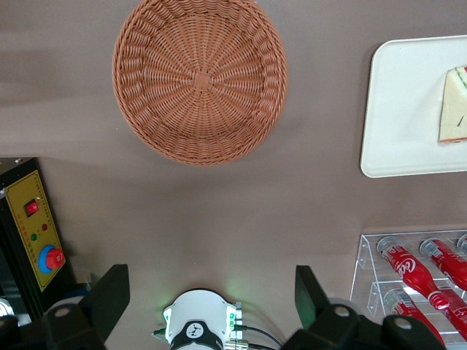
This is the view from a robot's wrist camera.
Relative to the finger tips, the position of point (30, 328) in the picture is lower.
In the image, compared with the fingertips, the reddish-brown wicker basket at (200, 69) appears higher.
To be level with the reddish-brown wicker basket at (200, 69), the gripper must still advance 14.8 in.
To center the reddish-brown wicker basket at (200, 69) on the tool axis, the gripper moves 1.9 in left and 7.4 in up.
